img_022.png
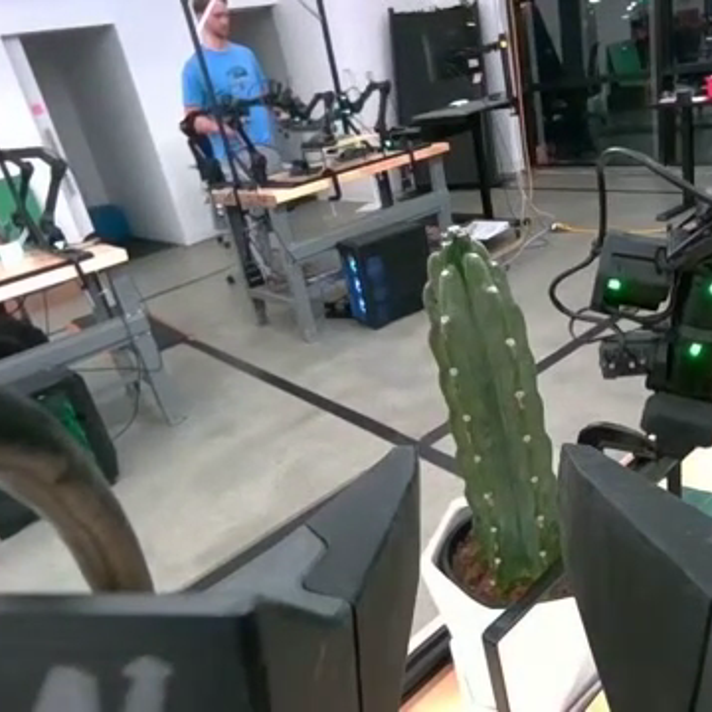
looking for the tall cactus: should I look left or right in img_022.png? Right.
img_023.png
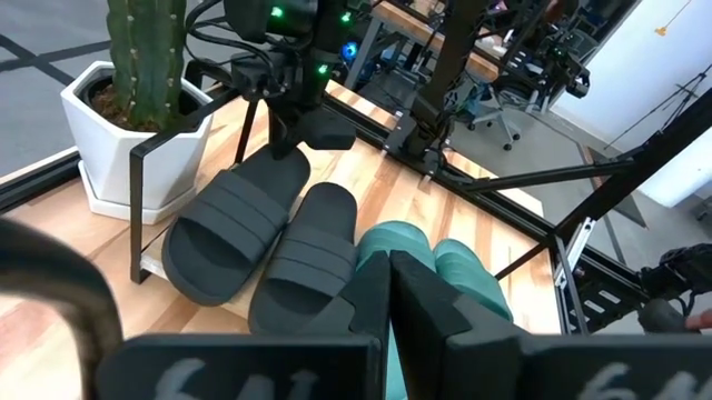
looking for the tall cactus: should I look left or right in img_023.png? Left.
